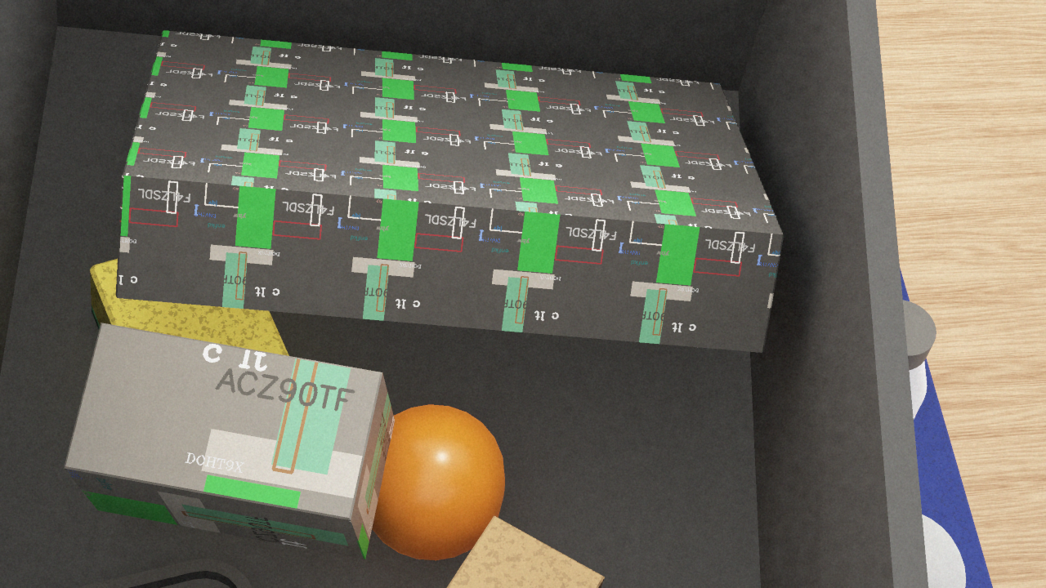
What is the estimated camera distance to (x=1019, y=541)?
7.371 ft

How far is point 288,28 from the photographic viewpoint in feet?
4.19

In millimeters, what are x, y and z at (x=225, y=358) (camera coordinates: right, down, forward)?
(-128, 28, 1019)

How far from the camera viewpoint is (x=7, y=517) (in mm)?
1110

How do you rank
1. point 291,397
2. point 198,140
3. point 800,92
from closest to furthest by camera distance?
1. point 291,397
2. point 198,140
3. point 800,92

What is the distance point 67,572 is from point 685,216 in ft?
1.08

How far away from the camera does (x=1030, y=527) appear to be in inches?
88.88

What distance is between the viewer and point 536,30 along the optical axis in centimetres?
127.4

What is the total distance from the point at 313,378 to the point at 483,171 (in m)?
0.14

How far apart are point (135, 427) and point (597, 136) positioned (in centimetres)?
27.9

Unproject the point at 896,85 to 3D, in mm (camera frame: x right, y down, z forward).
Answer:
(401, -224, 2546)

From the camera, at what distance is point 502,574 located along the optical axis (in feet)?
3.38

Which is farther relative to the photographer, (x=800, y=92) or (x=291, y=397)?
(x=800, y=92)

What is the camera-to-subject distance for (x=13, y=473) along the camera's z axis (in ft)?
3.69

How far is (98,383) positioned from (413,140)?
197 mm

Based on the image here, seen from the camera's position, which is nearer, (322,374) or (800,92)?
(322,374)

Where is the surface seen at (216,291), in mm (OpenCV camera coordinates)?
(-136, -1, 1053)

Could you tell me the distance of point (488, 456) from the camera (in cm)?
108.9

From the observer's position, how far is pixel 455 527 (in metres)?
1.08

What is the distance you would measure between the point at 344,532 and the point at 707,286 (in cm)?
19.6

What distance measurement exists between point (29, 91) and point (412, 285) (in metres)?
0.25

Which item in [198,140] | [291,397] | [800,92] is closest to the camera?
[291,397]
